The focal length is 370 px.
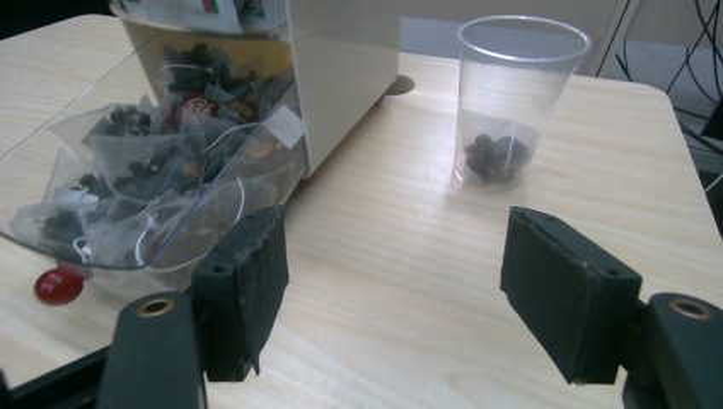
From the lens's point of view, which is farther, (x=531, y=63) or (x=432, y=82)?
(x=432, y=82)

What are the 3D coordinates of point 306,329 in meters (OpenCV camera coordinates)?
(-0.027, 0.062, 0.183)

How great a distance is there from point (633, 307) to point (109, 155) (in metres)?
0.208

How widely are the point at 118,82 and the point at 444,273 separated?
0.228m

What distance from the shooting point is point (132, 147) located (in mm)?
189

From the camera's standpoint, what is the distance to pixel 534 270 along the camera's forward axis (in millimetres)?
84

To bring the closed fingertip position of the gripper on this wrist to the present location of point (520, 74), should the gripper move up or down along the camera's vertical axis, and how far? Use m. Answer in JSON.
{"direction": "up", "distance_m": 0.073}

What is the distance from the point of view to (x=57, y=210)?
0.187 metres

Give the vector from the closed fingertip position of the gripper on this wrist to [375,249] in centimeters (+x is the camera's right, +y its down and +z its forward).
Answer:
(0.0, 2.0, 10.5)

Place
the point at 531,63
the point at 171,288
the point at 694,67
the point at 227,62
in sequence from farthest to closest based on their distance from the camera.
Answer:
the point at 694,67 → the point at 227,62 → the point at 531,63 → the point at 171,288

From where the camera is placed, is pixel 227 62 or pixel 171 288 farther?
pixel 227 62

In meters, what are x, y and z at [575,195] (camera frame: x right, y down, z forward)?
(0.144, -0.006, 0.247)

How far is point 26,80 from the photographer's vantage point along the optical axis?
0.405 metres

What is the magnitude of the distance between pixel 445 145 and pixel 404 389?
0.616 ft

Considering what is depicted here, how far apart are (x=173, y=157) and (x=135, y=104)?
0.176ft

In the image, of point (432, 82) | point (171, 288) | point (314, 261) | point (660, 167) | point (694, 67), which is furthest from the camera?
point (694, 67)

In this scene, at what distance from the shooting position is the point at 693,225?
225 millimetres

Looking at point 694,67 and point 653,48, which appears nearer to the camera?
point 694,67

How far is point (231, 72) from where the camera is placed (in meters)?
0.241

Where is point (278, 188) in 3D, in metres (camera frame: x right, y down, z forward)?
(-0.046, -0.009, 0.208)

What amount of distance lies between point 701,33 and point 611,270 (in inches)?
62.38

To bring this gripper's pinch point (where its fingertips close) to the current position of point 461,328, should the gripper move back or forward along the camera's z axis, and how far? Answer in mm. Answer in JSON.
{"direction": "forward", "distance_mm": 69}

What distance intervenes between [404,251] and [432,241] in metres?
0.018

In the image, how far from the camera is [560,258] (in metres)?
0.075

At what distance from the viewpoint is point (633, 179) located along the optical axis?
0.256 m

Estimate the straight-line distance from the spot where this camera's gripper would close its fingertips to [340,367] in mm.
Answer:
91

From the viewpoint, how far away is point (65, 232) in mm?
165
